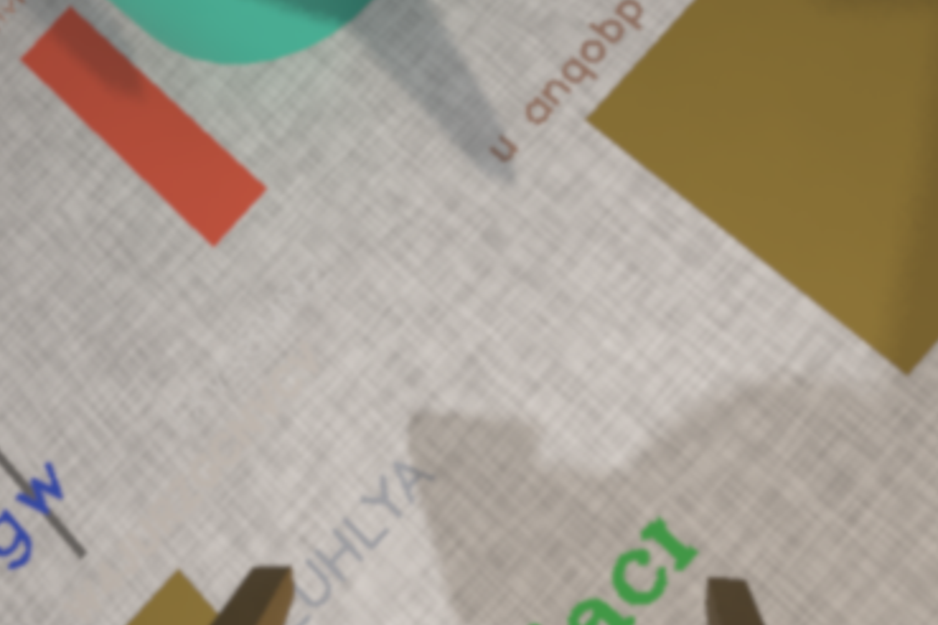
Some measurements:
> Operator question: is the point at (868,509) on the right of the gripper? Write 1 for yes and 0 for no.
1
> How far must the arm move sideways so the gripper is aligned with the point at (311,537)? (in mm)
Left 51 mm
> How far apart are the jaw tips and the point at (555,344)? (in mm)
80 mm
> Depth of the point at (311,537) from the viewer? (in mm)
228 mm
> How far should I advance the hand so its fingertips are level with the point at (868,509)? (in mm)
48 mm
